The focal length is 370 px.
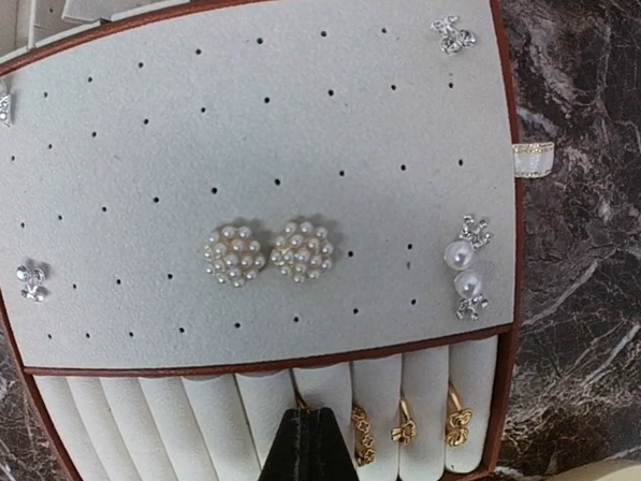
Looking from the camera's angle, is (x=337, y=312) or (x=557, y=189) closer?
(x=337, y=312)

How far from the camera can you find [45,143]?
0.074 metres

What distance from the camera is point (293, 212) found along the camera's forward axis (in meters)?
0.082

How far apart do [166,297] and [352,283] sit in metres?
0.045

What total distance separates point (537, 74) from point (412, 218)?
0.076 m

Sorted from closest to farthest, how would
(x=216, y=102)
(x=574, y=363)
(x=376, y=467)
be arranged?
(x=216, y=102)
(x=376, y=467)
(x=574, y=363)

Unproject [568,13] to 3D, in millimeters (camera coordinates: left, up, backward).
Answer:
(-94, 84, -98)

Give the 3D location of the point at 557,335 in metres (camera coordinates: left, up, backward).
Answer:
(-0.094, -0.037, -0.122)

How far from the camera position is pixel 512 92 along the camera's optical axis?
0.080 m

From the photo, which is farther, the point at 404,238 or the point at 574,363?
the point at 574,363

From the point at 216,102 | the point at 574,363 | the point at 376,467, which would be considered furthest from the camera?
the point at 574,363

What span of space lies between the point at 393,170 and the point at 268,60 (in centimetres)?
3.8

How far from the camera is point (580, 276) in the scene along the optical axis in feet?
0.386

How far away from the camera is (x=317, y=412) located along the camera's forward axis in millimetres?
89

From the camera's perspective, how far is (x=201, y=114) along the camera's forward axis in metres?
0.076

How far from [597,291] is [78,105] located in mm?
187

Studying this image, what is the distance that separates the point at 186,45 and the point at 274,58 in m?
0.021

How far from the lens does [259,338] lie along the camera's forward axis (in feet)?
0.287

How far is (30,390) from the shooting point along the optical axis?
0.087 meters

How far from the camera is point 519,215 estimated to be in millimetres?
86

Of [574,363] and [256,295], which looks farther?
[574,363]

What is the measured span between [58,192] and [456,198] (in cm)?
10.0

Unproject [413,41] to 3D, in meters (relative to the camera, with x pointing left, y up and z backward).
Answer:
(-0.022, 0.047, -0.076)
